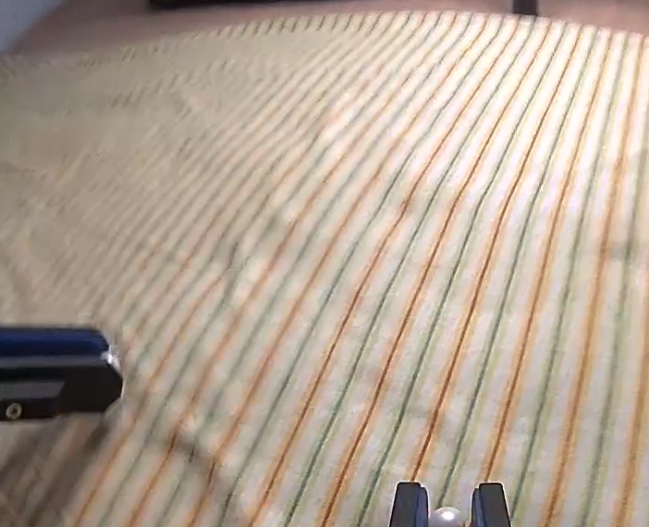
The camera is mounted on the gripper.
Is it the case that the spot at pixel (250, 188) lies farther from the camera than the spot at pixel (237, 364)? Answer yes or no.
Answer:
Yes
Is it the case that the spot at pixel (522, 329) lies farther from the camera than the spot at pixel (183, 219)? Answer yes or no.
Answer:
No
Is it the case that the spot at pixel (23, 231) lies farther from the camera than the spot at pixel (515, 288)? Answer yes or no.
Answer:
Yes
